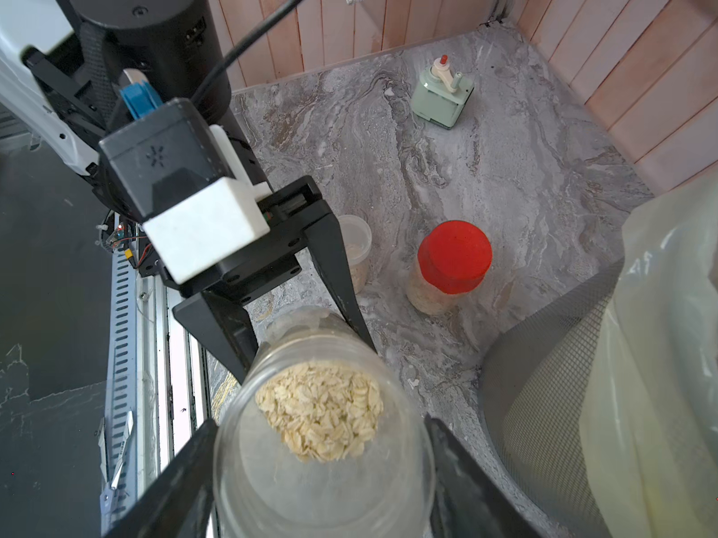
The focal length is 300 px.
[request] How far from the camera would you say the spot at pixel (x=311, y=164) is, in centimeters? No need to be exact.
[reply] About 52 cm from the camera.
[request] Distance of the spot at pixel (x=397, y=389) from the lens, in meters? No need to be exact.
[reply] 0.10 m.
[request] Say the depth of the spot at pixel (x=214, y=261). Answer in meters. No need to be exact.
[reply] It's roughly 0.08 m from the lens.
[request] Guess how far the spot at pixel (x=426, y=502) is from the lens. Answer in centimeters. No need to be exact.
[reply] 9 cm.
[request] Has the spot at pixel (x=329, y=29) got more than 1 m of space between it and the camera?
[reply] no
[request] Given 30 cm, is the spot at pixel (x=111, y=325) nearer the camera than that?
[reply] no
